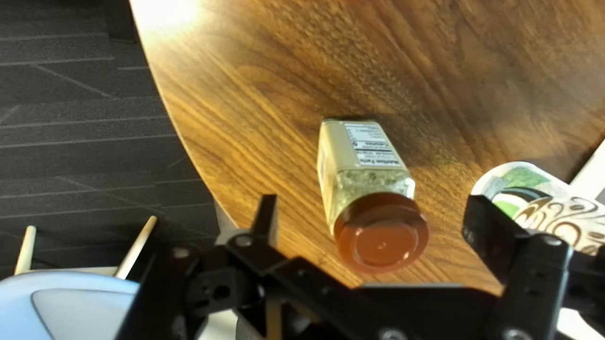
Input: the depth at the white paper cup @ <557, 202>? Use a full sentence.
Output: The z-distance from the camera to the white paper cup @ <557, 202> is 8.6 in.
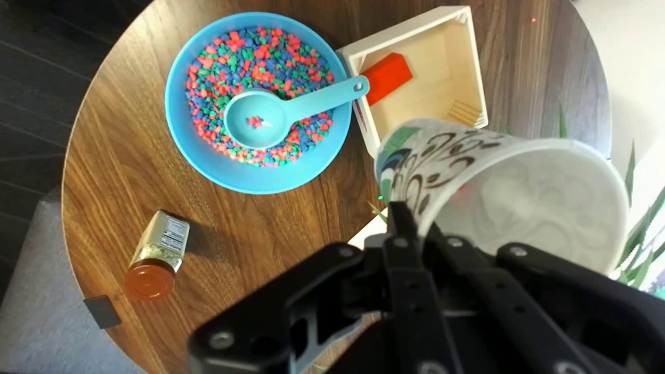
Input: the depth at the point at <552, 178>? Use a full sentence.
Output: The z-distance from the camera to the point at <552, 178> is 7.0 in.
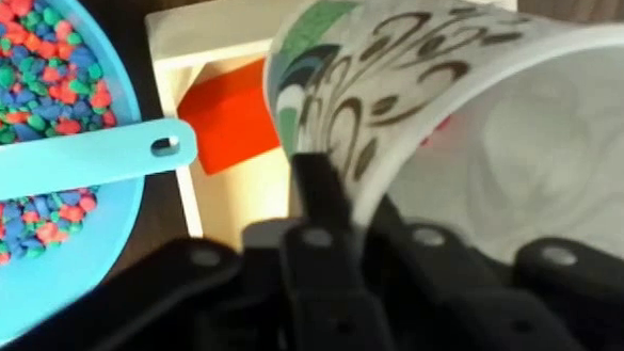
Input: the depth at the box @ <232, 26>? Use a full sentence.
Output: The z-distance from the camera to the box @ <232, 26> is 11.6 in.
